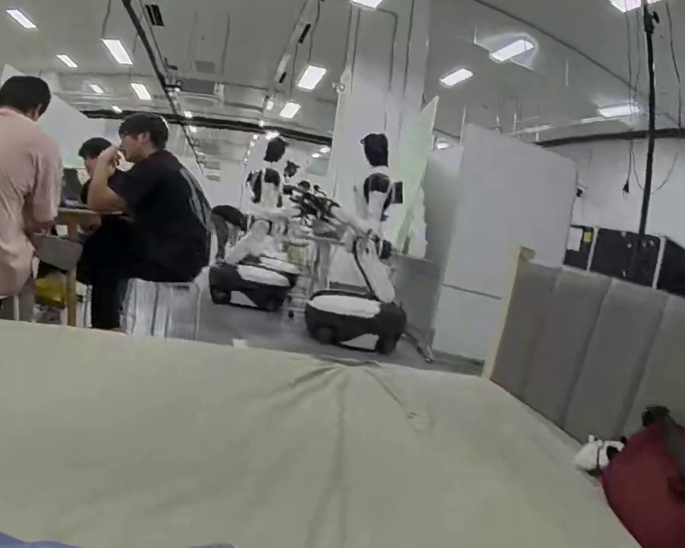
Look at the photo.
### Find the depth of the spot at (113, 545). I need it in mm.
About 298 millimeters from the camera.

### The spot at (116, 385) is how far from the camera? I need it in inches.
24.4 inches or so.

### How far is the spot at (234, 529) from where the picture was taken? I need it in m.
Its depth is about 0.370 meters.

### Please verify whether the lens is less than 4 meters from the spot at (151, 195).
yep

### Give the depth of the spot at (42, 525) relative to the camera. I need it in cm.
It's about 28.8 centimeters away.

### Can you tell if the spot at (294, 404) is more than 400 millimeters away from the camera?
yep

